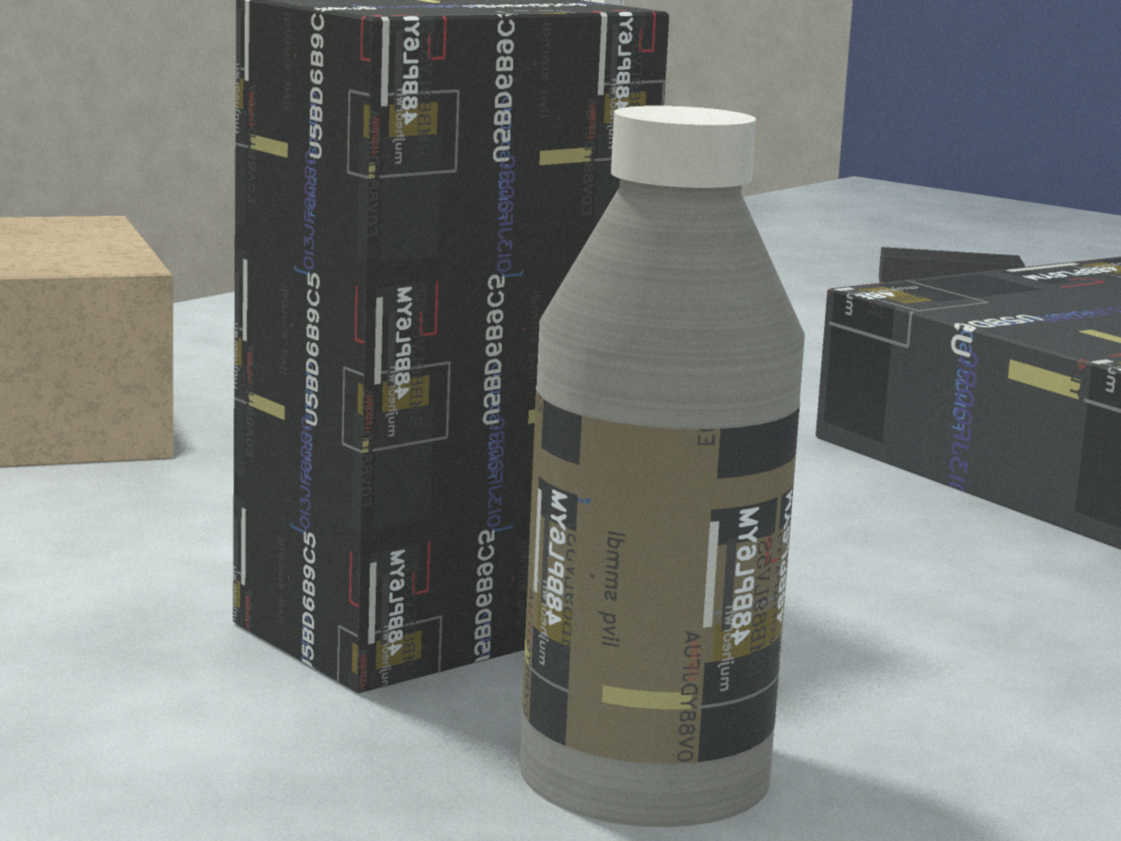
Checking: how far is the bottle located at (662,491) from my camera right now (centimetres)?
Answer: 44.2
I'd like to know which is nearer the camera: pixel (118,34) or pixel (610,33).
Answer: pixel (610,33)
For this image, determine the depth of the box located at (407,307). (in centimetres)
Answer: 50.7
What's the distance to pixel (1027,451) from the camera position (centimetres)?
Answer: 69.1
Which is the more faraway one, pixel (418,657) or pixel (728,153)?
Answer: pixel (418,657)
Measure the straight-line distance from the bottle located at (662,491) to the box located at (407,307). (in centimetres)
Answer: 9.7
